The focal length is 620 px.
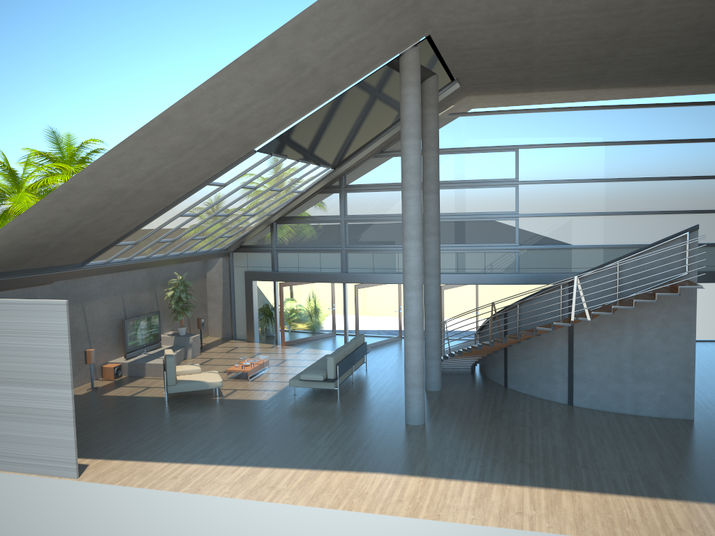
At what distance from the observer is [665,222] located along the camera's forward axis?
16.6 meters

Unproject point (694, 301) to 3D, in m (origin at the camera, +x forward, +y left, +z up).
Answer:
(11.37, -6.19, -0.62)

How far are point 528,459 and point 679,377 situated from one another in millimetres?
3823

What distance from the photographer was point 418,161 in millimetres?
11242

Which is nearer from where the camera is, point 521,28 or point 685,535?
point 685,535

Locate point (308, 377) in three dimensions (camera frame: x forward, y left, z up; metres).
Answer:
(13.34, 1.06, -2.35)

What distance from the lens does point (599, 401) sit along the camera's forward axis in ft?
40.0

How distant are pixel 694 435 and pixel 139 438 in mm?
9793

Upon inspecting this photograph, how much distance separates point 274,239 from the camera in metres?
19.3

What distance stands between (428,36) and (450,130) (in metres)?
6.38

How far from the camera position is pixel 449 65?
13.4 m

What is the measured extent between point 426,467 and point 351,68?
669 cm

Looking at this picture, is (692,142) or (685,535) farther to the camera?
(692,142)

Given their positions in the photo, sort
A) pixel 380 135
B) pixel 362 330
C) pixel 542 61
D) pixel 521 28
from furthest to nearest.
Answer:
pixel 362 330 > pixel 380 135 > pixel 542 61 > pixel 521 28

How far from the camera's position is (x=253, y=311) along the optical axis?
19.6m

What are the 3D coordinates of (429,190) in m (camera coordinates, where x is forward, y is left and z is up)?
(13.48, -1.56, 1.70)

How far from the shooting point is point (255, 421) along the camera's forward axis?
12.0 metres

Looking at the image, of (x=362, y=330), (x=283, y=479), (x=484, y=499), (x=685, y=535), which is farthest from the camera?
(x=362, y=330)

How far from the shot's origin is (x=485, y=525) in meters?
7.81

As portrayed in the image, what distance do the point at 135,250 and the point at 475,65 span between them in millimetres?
8702

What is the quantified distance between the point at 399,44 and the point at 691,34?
5.49 m

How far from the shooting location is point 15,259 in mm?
10979

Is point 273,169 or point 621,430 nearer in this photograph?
point 621,430
